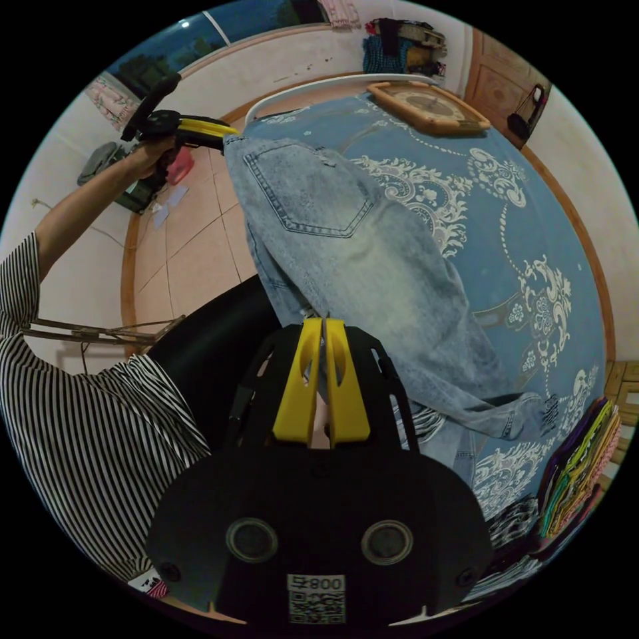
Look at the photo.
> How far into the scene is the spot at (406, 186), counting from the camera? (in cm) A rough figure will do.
32 cm
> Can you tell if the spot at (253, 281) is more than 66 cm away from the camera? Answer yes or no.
no
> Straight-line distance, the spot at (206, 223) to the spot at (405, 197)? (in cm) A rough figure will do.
125 cm
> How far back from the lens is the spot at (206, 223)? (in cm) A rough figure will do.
102 cm
